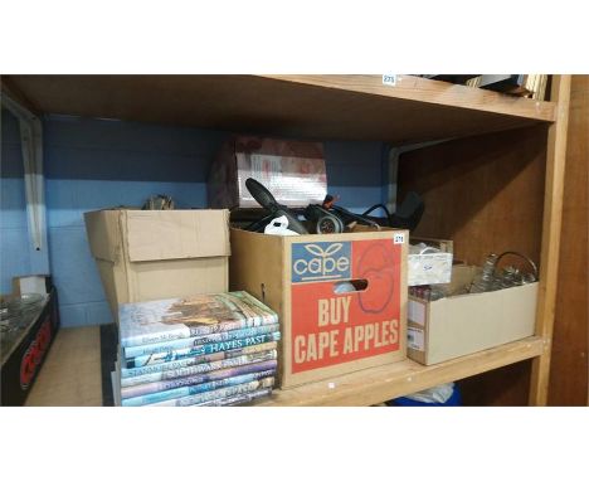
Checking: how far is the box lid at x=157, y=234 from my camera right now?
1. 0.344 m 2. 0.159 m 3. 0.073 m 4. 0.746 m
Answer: 4. 0.746 m
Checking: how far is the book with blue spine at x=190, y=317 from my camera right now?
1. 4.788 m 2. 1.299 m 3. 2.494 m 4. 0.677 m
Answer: 4. 0.677 m
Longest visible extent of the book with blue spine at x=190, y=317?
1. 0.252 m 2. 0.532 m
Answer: 1. 0.252 m
